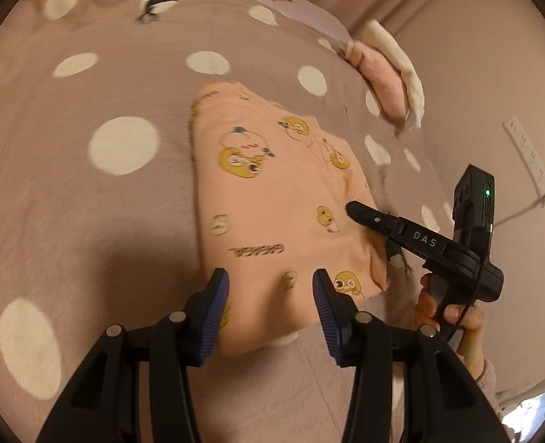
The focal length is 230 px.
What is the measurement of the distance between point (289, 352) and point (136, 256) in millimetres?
128

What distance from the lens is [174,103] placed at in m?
0.20

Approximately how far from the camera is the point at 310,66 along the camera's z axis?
1.161 feet

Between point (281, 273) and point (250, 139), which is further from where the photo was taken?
point (250, 139)

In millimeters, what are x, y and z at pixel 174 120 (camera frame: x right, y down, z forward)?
(-96, -98, 187)

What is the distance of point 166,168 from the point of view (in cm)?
16.4

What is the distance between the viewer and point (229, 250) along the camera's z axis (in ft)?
0.45

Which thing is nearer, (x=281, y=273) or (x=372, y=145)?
(x=281, y=273)

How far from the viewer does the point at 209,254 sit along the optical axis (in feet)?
0.46

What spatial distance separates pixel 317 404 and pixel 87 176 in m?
0.26

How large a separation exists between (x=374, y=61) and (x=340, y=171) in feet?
1.17

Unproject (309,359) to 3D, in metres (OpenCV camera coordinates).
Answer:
(0.029, 0.109, 0.151)

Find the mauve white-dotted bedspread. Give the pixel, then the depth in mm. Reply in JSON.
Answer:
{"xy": [91, 206], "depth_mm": 121}

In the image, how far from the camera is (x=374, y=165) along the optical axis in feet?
1.11

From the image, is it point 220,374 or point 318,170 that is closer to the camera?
point 220,374

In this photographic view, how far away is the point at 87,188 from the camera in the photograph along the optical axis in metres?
0.12

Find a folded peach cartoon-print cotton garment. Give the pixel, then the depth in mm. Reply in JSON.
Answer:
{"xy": [273, 206], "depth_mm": 166}

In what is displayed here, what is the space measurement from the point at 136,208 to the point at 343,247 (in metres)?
0.17

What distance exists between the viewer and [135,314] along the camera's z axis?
0.11 m
